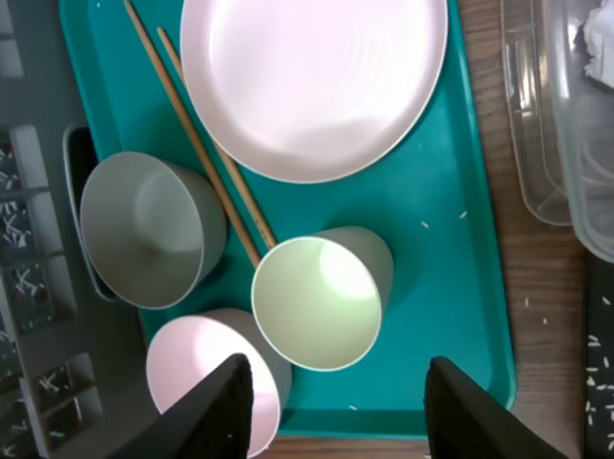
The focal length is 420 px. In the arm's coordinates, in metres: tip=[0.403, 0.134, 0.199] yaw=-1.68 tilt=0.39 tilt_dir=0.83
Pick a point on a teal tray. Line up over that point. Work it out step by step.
Teal tray: at (425, 184)
Going straight down, the gripper lands at: (434, 218)
Error right in the picture ≈ -0.007 m
Error up in the picture ≈ 0.022 m
Picture right, in the arm's axes = (cos(yaw), sin(yaw)) = (cos(-1.68), sin(-1.68)) = (-0.109, -0.994)
Picture up, in the arm's axes = (-sin(yaw), cos(yaw)) = (0.994, -0.109)
Move = error right × picture right + error up × picture up = -0.007 × (-0.109, -0.994) + 0.022 × (0.994, -0.109) = (0.023, 0.005) m
Goal = tip + move = (0.403, 0.134) + (0.023, 0.005) = (0.426, 0.139) m
Distance to move = √(0.023² + 0.005²) = 0.024 m
Lined up before the move (within 0.02 m)? 0.024 ≥ 0.02, so no
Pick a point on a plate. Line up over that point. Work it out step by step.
Plate: at (312, 65)
Going straight down, the gripper lands at: (434, 218)
Error right in the picture ≈ -0.087 m
Error up in the picture ≈ 0.102 m
Picture right, in the arm's axes = (cos(yaw), sin(yaw)) = (cos(-1.68), sin(-1.68)) = (-0.109, -0.994)
Picture up, in the arm's axes = (-sin(yaw), cos(yaw)) = (0.994, -0.109)
Move = error right × picture right + error up × picture up = -0.087 × (-0.109, -0.994) + 0.102 × (0.994, -0.109) = (0.111, 0.075) m
Goal = tip + move = (0.403, 0.134) + (0.111, 0.075) = (0.514, 0.209) m
Distance to move = √(0.111² + 0.075²) = 0.134 m
Lined up before the move (within 0.02 m)? 0.134 ≥ 0.02, so no
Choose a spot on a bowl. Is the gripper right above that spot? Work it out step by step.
Bowl: at (153, 231)
Going straight down, the gripper lands at: (434, 218)
Error right in the picture ≈ -0.238 m
Error up in the picture ≈ -0.027 m
Picture right, in the arm's axes = (cos(yaw), sin(yaw)) = (cos(-1.68), sin(-1.68)) = (-0.109, -0.994)
Picture up, in the arm's axes = (-sin(yaw), cos(yaw)) = (0.994, -0.109)
Move = error right × picture right + error up × picture up = -0.238 × (-0.109, -0.994) + (-0.027) × (0.994, -0.109) = (-0.001, 0.240) m
Goal = tip + move = (0.403, 0.134) + (-0.001, 0.240) = (0.402, 0.374) m
Distance to move = √((-0.001)² + 0.240²) = 0.240 m
Lined up (within 0.02 m)? 0.240 ≥ 0.02, so no
